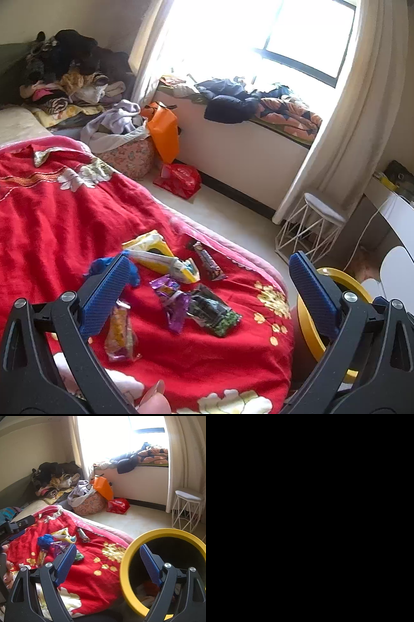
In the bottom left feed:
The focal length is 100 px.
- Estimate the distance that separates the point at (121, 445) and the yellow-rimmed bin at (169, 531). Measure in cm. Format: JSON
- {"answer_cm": 173.0}
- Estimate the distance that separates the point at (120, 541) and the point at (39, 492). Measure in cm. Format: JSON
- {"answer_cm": 171.6}
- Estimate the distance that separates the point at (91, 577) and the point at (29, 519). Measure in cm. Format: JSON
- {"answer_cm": 17.9}
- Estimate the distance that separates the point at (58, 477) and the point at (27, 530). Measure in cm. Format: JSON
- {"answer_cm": 129.1}
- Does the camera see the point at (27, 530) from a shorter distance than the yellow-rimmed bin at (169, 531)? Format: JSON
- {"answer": false}
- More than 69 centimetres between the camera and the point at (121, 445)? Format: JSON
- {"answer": true}
